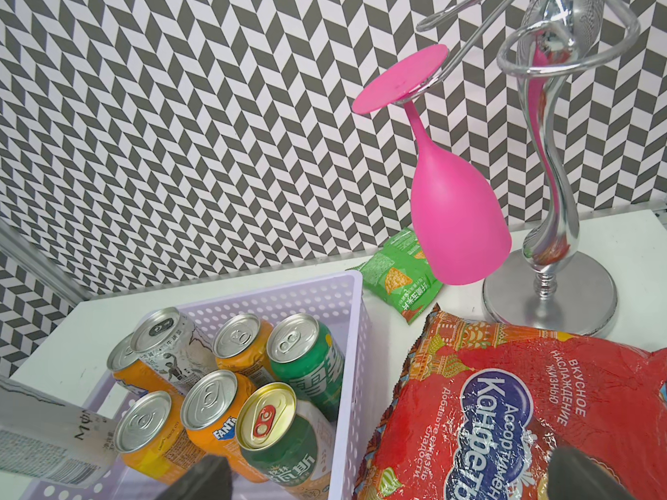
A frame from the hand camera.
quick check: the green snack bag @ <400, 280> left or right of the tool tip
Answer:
Right.
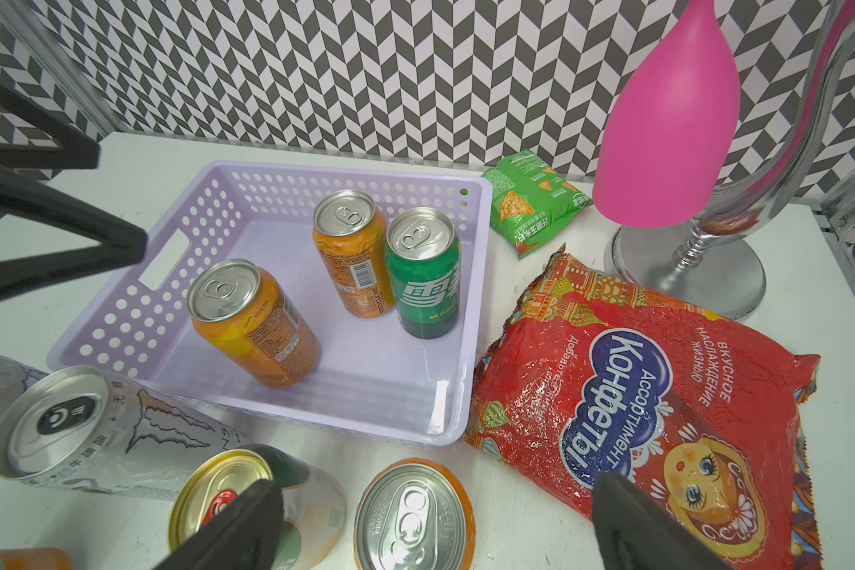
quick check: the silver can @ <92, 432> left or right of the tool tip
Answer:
Left.
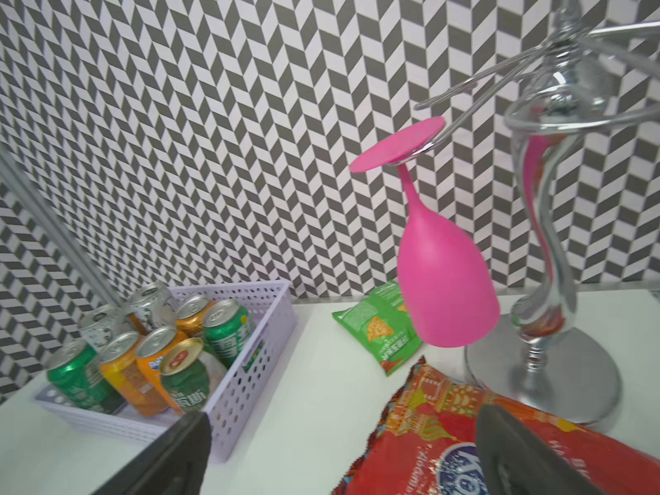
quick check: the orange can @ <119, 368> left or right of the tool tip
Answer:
Left.
